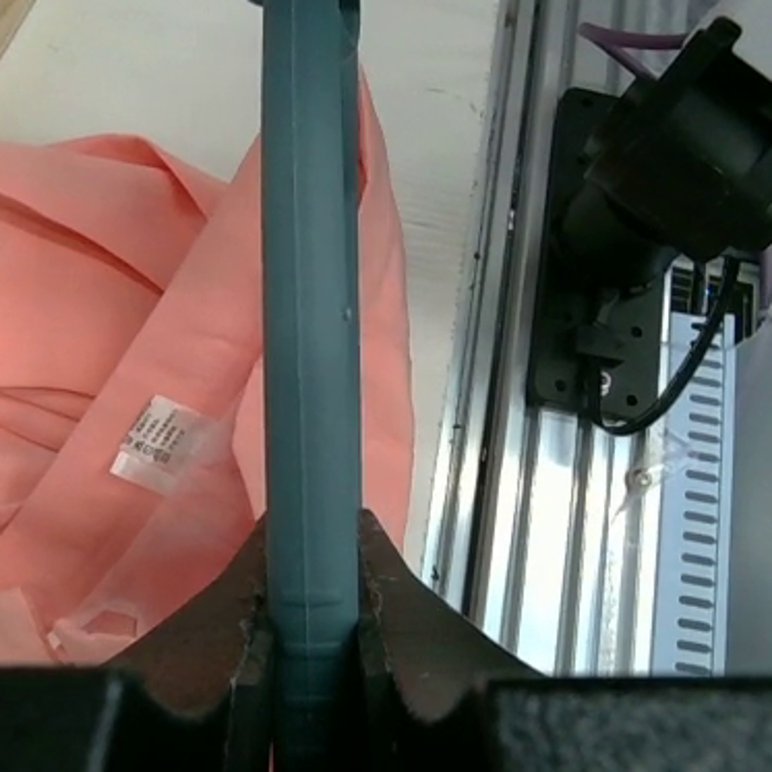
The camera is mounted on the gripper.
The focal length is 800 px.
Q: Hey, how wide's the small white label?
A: about 27 mm
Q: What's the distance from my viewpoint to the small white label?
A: about 343 mm
